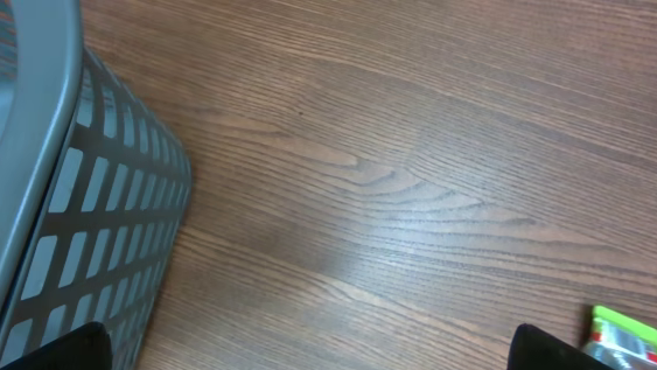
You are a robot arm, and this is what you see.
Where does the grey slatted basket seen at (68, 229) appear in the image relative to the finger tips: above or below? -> The grey slatted basket seen at (68, 229) appears above the finger tips in the image.
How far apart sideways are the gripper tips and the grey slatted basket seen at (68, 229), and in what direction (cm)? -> That's 10.7cm to the left.
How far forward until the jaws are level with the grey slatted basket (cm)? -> 7.9cm or so.
